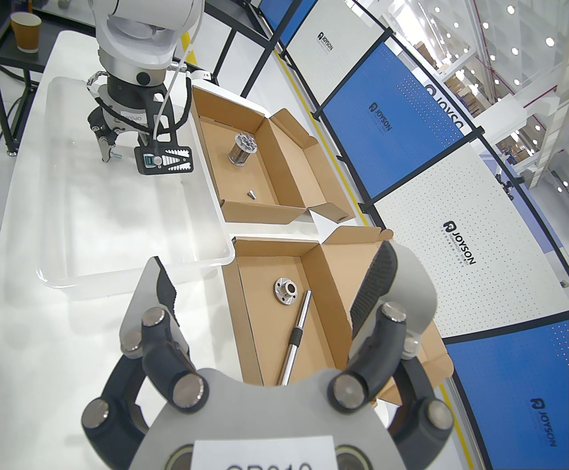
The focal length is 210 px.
the surface at (449, 309) range from camera:
1.73 m
distant one of the surface at (447, 62), the surface at (303, 314):
the surface at (447, 62)
the surface at (485, 17) camera distance:
2.62 m
